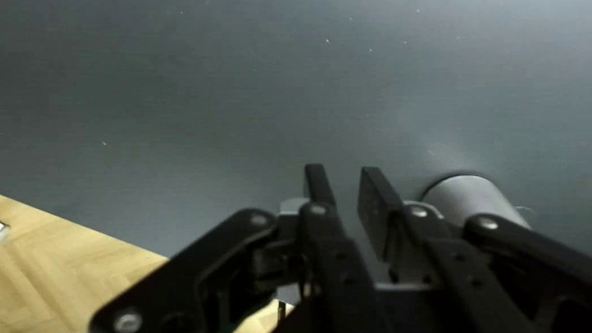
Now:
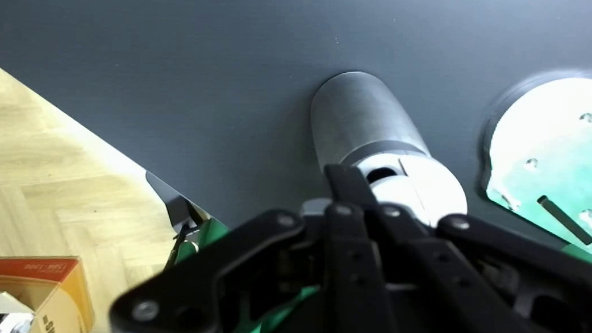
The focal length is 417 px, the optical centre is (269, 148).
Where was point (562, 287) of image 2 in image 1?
on the gripper
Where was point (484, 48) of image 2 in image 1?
[584, 122]
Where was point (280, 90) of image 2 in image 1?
hidden
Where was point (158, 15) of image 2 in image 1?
[256, 169]
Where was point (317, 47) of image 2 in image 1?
[411, 160]
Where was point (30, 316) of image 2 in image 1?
out of view
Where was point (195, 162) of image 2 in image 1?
hidden
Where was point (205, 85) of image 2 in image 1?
hidden
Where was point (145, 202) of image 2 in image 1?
hidden
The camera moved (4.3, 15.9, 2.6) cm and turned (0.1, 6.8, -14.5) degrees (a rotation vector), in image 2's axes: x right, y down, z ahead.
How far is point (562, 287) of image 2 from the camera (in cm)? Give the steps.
Match in image 1: it moves with the camera, so can't triangulate
Depth: about 9.8 cm
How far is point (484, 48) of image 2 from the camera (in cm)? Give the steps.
Match in image 1: (584, 122)
Lens distortion: small
Without the rotation = (584, 122) rotated by (-0.1, -6.8, 14.5) degrees = (510, 192)
Parallax in y = 192 - 48 = 144 px
Pixels from centre = 192 - 148 = 44 px
Depth = (focal length * move down - pixels from centre * move ahead) / parallax = (417 * 15.9 - 44 * 2.6) / 144 = (6630.3 - 114.4) / 144 = 6515.9 / 144 = 45.2 cm
